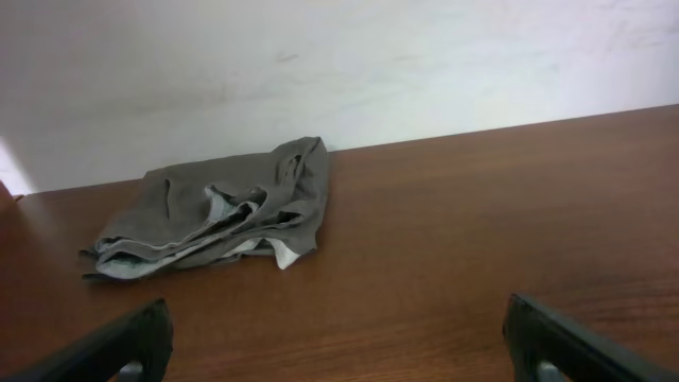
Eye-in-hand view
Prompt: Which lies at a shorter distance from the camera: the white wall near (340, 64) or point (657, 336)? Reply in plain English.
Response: Point (657, 336) is closer.

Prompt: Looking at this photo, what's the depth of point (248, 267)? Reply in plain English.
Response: About 382 millimetres.

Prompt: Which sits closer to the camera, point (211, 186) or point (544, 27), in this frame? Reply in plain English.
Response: Closer: point (211, 186)

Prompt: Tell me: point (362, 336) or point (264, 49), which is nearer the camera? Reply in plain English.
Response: Point (362, 336), it seems.

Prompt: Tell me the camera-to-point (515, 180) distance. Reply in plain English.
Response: Point (515, 180) sits about 472 millimetres away.

